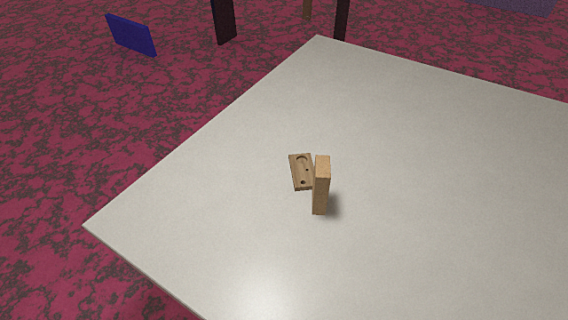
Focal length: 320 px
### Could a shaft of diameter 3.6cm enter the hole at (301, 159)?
No

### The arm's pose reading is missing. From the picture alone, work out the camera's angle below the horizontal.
Around 47 deg

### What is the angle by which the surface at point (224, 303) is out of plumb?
Around 90 deg

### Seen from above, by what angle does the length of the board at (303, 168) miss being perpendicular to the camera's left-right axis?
Around 7 deg

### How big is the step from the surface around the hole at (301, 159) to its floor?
Around 0.8cm

